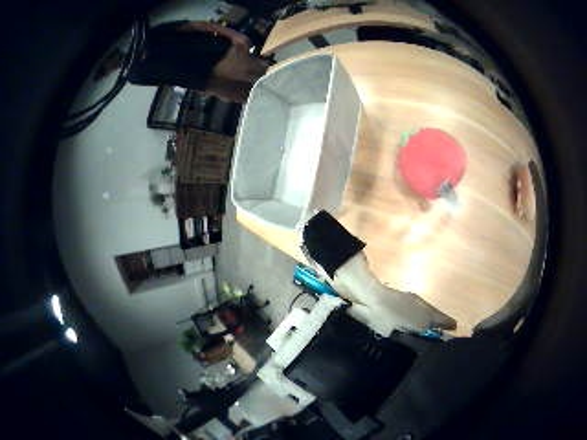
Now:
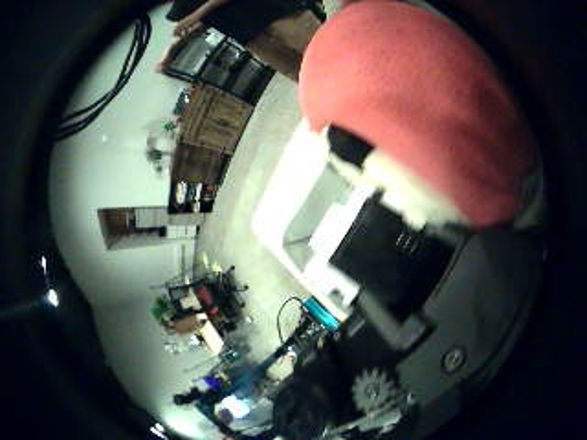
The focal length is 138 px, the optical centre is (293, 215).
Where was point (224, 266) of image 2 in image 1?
[244, 288]
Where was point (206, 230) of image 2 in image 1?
[221, 259]
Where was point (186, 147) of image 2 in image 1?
[184, 186]
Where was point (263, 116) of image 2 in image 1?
[244, 145]
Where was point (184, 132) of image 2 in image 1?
[180, 174]
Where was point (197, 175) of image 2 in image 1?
[200, 209]
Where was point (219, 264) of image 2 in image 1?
[239, 289]
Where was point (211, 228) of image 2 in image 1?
[225, 256]
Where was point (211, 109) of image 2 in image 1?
[198, 148]
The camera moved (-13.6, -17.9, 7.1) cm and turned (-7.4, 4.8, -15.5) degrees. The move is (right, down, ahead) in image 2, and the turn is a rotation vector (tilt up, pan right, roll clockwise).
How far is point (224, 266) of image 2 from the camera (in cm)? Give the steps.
In image 1: (244, 288)
Lens distortion: too large to triangulate
Estimated depth ~ 218.7 cm
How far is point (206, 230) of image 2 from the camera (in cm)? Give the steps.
In image 1: (221, 259)
Lens distortion: too large to triangulate
Estimated depth ~ 255.0 cm
